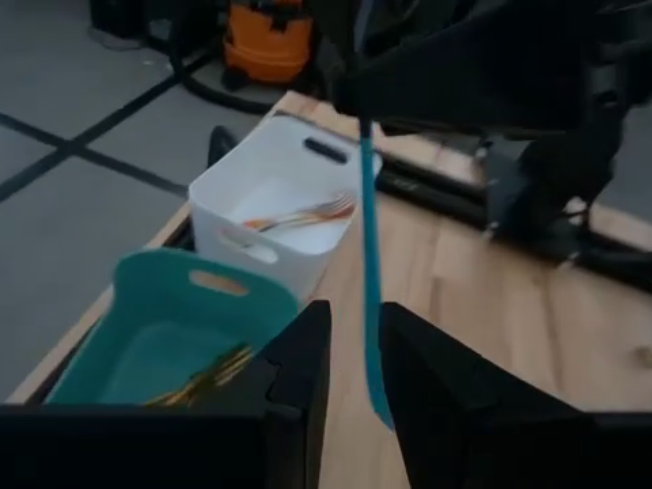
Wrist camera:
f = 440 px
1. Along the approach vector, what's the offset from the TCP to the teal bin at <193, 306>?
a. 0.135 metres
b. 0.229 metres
b
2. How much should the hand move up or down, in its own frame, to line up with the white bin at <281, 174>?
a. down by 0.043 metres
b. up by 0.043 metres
a
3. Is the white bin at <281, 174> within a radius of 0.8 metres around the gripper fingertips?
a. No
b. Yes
b
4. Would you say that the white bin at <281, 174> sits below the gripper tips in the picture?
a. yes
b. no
b
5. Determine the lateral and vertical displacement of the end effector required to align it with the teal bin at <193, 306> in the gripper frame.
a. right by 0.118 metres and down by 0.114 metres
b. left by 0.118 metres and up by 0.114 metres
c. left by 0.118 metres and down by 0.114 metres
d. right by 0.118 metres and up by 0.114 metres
c
